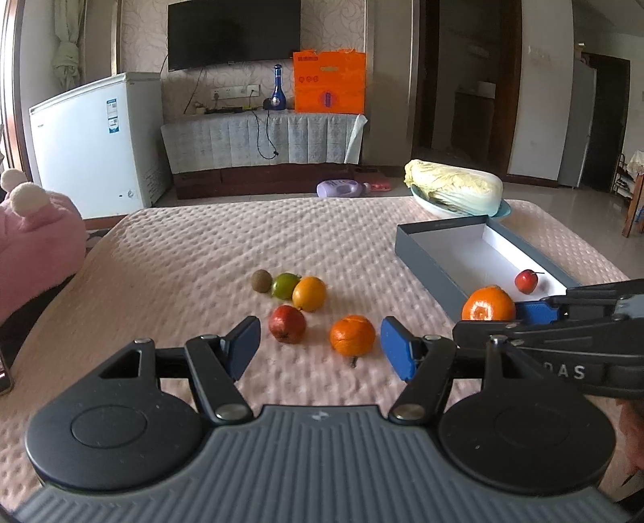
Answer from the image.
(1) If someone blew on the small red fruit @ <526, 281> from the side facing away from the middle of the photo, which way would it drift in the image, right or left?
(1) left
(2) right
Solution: 1
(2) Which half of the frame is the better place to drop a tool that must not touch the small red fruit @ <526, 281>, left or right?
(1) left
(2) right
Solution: 1
